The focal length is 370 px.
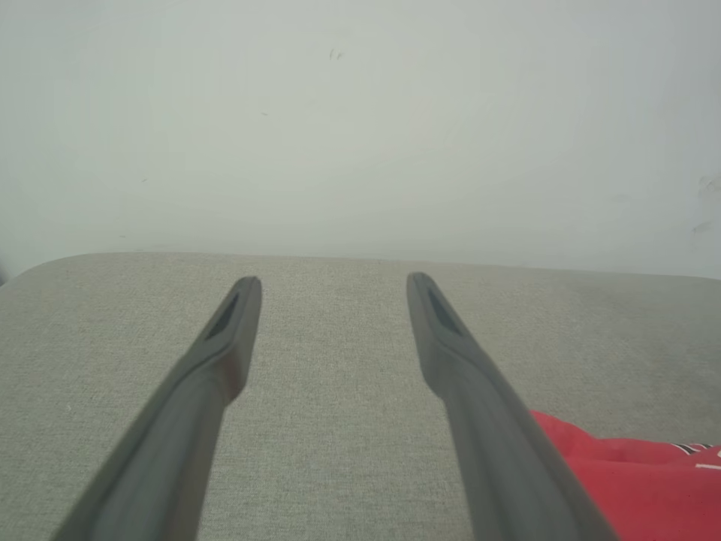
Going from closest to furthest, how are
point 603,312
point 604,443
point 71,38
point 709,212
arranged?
point 604,443 → point 603,312 → point 71,38 → point 709,212

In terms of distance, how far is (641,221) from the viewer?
2.344 ft

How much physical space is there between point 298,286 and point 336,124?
0.30 meters

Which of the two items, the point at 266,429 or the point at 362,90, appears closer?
the point at 266,429

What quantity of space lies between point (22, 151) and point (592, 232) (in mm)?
1043

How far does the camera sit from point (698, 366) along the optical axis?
36.9 centimetres

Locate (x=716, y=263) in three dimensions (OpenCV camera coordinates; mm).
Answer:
(765, -15, 777)

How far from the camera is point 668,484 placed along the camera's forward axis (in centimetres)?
21.0

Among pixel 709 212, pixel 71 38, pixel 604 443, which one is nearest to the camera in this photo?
pixel 604 443

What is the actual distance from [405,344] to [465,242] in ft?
1.34

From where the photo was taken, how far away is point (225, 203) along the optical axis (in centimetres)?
65.0

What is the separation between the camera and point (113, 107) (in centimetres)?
55.7

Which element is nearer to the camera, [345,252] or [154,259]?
[154,259]

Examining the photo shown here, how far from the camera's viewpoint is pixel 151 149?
595 millimetres

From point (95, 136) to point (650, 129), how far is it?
94.0 centimetres

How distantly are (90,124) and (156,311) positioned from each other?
0.41m

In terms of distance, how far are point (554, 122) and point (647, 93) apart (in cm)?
15.8

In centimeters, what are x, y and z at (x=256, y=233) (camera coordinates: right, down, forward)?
(-19.6, -7.0, 68.3)

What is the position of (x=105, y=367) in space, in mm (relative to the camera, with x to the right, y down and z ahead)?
(-220, 83, 309)

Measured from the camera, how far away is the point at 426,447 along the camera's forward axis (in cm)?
27.1

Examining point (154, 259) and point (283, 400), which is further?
point (154, 259)

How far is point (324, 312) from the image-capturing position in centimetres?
39.9

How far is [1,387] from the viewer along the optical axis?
0.936ft
